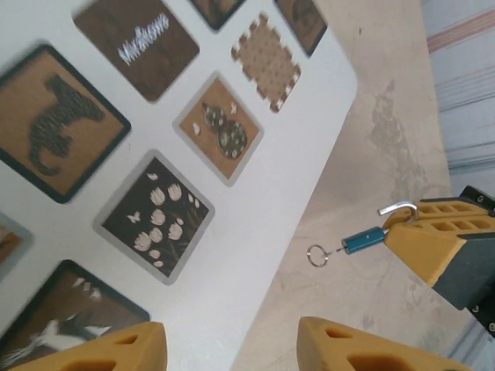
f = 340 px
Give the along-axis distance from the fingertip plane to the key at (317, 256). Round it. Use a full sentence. Projected onto the approach axis, the distance from the fingertips to the key at (317, 256) comes to 20 centimetres.
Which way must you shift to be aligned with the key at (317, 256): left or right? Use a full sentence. With respect to the fingers, the key at (317, 256) is located on the right.
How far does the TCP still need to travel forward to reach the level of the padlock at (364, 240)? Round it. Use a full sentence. Along the gripper's pointing direction, the padlock at (364, 240) lies ahead of the fingertips by 12 centimetres.
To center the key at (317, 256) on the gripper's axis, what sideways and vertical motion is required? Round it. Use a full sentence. Aligning the claw with the key at (317, 256) in the gripper's frame takes 8 centimetres to the right and 11 centimetres down.
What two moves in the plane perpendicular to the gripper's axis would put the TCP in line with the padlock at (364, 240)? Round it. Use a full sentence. The in-plane displacement from the gripper axis to the padlock at (364, 240) amounts to 9 centimetres to the right and 4 centimetres down.
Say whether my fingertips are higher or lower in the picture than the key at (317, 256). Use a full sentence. In the picture, the fingertips appear lower than the key at (317, 256).
